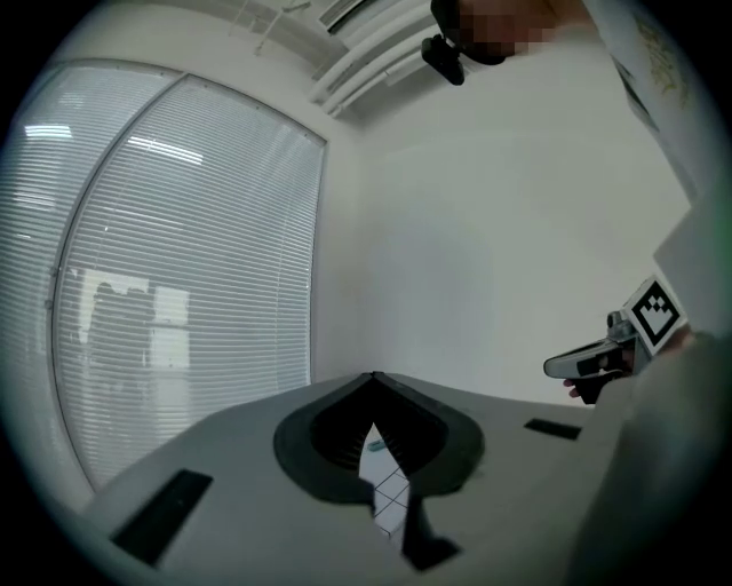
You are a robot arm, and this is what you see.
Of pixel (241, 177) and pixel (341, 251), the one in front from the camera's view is pixel (241, 177).
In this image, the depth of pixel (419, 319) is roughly 730 millimeters.
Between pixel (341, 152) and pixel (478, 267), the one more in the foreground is pixel (478, 267).
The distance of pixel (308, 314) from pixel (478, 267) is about 750 millimeters.
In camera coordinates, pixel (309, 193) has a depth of 836 millimeters.
